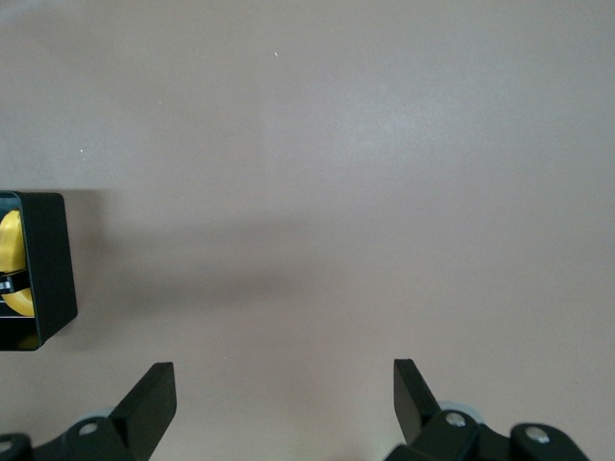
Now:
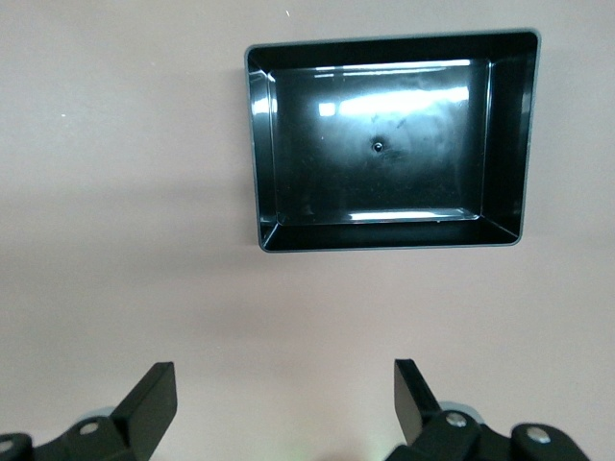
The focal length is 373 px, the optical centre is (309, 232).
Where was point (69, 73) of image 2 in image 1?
[88, 114]
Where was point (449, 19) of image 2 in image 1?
[414, 53]
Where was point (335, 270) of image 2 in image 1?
[329, 277]
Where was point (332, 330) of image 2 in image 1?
[330, 335]
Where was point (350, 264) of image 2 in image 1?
[342, 271]
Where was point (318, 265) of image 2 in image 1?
[313, 274]
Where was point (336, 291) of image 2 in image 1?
[331, 297]
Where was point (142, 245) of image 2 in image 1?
[153, 263]
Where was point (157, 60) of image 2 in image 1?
[164, 99]
